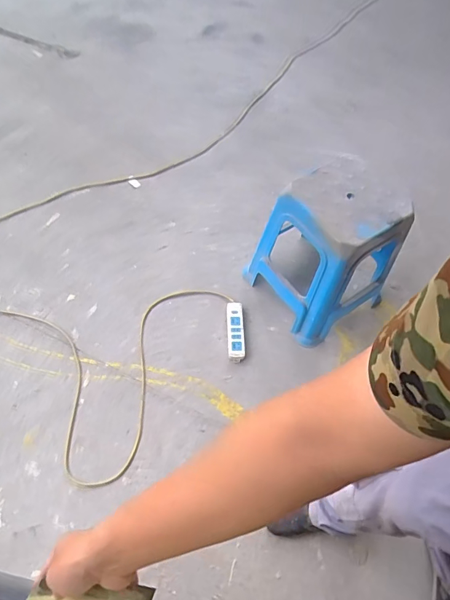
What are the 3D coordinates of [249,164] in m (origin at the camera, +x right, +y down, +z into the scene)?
(0.103, -0.573, 1.769)

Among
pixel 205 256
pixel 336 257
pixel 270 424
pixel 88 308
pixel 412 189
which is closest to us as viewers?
pixel 270 424

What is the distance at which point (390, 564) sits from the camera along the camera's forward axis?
1086 mm

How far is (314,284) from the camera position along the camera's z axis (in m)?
1.203

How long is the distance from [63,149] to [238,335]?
1.285m

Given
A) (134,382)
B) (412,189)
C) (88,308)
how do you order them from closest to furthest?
(134,382)
(88,308)
(412,189)

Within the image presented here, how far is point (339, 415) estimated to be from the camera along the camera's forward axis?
0.281 m

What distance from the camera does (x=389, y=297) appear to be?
4.957 ft

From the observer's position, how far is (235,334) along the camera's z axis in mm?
1356

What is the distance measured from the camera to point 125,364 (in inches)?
51.23

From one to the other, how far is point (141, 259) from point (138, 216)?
20.7 centimetres

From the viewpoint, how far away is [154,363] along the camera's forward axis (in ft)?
4.291

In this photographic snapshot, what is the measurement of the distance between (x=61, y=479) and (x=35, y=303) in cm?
57.7

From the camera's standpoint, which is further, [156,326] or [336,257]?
[156,326]

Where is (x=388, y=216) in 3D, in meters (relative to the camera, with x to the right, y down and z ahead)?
(0.427, -0.219, 1.092)

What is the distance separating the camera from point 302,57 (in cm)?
215.9

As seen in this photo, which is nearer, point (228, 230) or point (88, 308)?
point (88, 308)

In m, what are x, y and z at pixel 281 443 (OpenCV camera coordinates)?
(0.044, 0.111, 0.323)

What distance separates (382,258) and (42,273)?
1.155m

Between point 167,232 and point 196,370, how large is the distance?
56.2 centimetres

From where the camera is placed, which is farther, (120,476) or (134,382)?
(134,382)

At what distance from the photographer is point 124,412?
1.231m

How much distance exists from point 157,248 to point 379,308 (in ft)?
2.651
